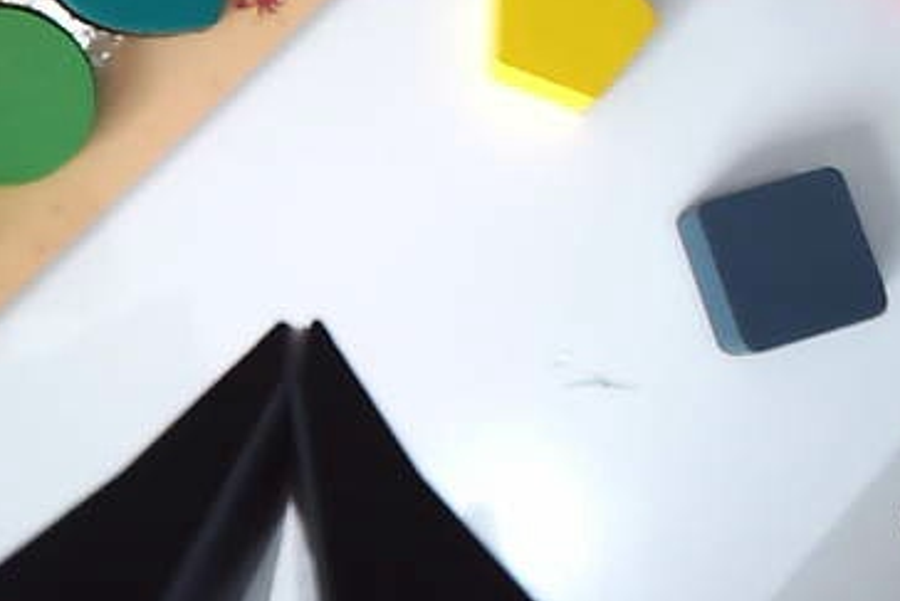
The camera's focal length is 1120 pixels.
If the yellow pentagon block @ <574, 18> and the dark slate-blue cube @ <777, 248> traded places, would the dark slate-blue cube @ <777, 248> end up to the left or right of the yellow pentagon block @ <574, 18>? left
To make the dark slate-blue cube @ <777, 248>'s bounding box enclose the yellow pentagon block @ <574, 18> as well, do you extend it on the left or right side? left
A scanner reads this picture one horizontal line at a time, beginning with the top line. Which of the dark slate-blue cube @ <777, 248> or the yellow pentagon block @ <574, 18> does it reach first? the yellow pentagon block
